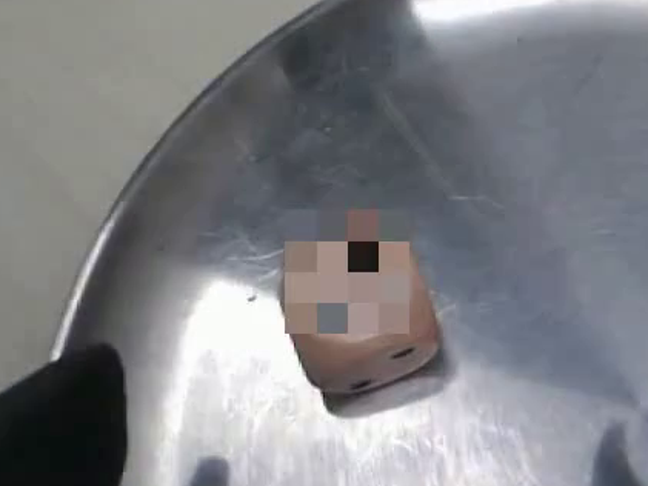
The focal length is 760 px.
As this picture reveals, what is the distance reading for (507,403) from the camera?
17.2cm

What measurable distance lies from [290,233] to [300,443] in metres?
0.053

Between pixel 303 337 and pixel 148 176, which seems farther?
pixel 148 176

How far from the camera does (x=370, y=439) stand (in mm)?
173

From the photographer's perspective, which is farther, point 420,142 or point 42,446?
point 420,142

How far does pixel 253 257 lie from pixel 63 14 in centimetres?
11.2

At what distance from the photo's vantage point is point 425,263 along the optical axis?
7.42 inches

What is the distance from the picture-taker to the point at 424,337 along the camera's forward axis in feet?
0.515

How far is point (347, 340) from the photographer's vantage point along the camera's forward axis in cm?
15.4

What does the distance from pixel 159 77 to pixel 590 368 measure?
0.146 metres

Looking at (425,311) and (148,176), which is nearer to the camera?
(425,311)

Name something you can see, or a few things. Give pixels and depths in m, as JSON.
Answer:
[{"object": "dish", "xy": [187, 143], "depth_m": 0.201}, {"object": "die", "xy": [356, 305], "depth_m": 0.156}]

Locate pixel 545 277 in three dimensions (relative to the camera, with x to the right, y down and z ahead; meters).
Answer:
(0.054, 0.008, 0.183)

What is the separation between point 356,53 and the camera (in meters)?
0.213

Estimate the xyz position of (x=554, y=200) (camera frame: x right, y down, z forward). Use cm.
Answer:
(5.9, -1.1, 19.1)

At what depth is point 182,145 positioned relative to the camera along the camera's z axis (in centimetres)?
20.1

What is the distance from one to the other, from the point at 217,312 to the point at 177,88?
0.075 metres

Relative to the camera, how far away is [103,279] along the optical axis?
18.4 centimetres
